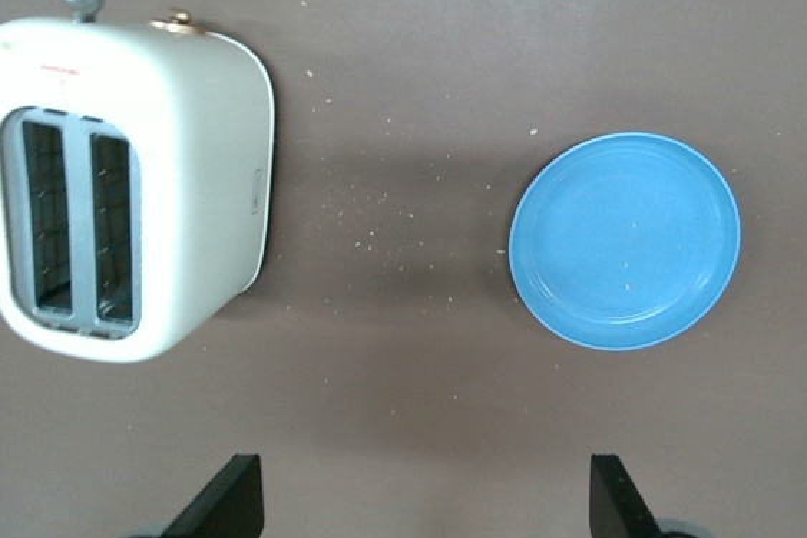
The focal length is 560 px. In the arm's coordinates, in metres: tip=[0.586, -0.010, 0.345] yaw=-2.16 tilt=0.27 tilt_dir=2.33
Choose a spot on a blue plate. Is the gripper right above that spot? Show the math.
Blue plate: pixel (625, 238)
Where the gripper would land: (474, 187)
Offset right in the picture ≈ 0.135 m
Offset up in the picture ≈ -0.046 m
Picture right, in the arm's axes = (cos(yaw), sin(yaw)) = (cos(-2.16), sin(-2.16)) = (-0.556, -0.831)
Picture up, in the arm's axes = (-sin(yaw), cos(yaw)) = (0.831, -0.556)
Move = offset right · picture right + offset up · picture up = 0.135 · (-0.556, -0.831) + (-0.046) · (0.831, -0.556) = (-0.113, -0.087) m
Target = tip + move = (0.586, -0.010) + (-0.113, -0.087) = (0.473, -0.097) m
Distance to move = √((-0.113)² + (-0.087)²) = 0.143 m
Lined up (within 0.02 m)? 0.143 ≥ 0.02, so no
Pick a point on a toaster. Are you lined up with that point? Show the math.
Toaster: pixel (135, 185)
Where the gripper would land: (474, 187)
Offset right in the picture ≈ -0.201 m
Offset up in the picture ≈ 0.042 m
Picture right, in the arm's axes = (cos(yaw), sin(yaw)) = (cos(-2.16), sin(-2.16)) = (-0.556, -0.831)
Picture up, in the arm's axes = (-sin(yaw), cos(yaw)) = (0.831, -0.556)
Move = offset right · picture right + offset up · picture up = -0.201 · (-0.556, -0.831) + 0.042 · (0.831, -0.556) = (0.147, 0.144) m
Target = tip + move = (0.586, -0.010) + (0.147, 0.144) = (0.733, 0.134) m
Distance to move = √(0.147² + 0.144²) = 0.206 m
Lined up (within 0.02 m)? 0.206 ≥ 0.02, so no
